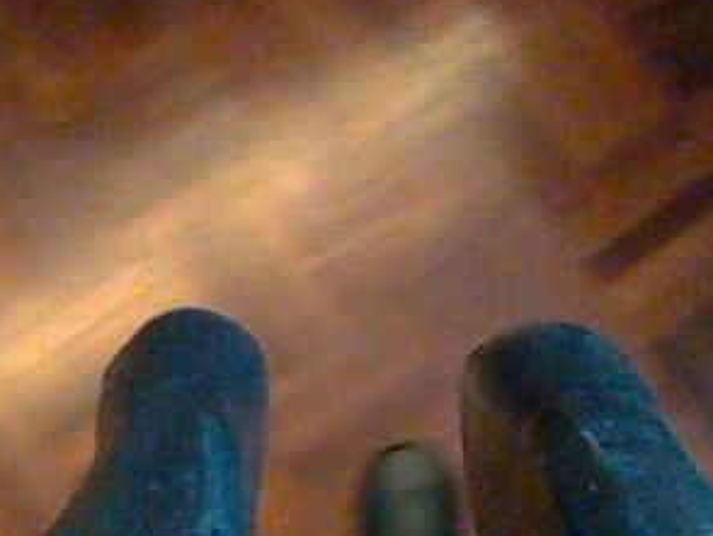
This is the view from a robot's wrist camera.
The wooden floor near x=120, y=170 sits 26 in from the camera.
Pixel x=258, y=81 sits 27 in from the camera.
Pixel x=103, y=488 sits 3 in from the camera.
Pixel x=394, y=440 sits 26 in from the camera.
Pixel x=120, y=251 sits 26 in from the camera.
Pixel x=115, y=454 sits 3 in from the camera.
